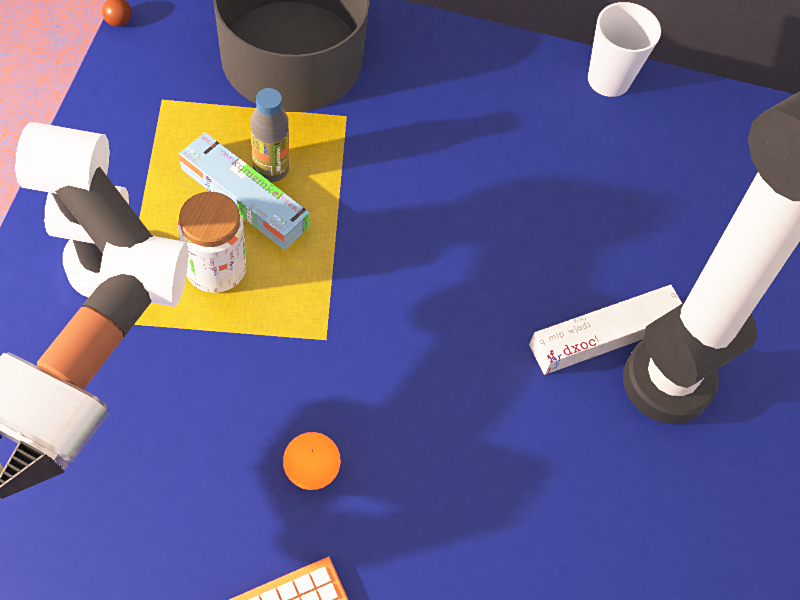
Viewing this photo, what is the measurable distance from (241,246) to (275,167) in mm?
153

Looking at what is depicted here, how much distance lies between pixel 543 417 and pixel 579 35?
0.740 meters

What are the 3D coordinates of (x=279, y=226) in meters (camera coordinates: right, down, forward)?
(-0.147, -0.090, 1.376)

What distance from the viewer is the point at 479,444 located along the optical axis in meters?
1.300

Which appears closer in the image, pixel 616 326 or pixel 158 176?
pixel 616 326

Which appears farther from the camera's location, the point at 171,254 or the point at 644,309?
the point at 644,309

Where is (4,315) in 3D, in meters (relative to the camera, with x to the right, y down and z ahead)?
(-0.467, 0.018, 1.329)

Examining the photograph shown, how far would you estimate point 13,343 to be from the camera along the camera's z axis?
131.3 centimetres

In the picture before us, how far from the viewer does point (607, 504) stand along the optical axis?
127.8 centimetres

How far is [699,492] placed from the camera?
4.245 feet

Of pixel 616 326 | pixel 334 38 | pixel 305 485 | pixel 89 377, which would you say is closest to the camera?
pixel 89 377

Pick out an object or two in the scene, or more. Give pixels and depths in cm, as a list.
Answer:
- bottle (270, 136): 136.2 cm
- box (245, 190): 139.7 cm

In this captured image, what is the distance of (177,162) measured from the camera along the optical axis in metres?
1.450

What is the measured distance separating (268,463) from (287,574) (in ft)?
0.432

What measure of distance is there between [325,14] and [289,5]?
0.173ft

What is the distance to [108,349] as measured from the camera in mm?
1110

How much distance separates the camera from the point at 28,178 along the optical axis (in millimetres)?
1120

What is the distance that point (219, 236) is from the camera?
1.264 meters
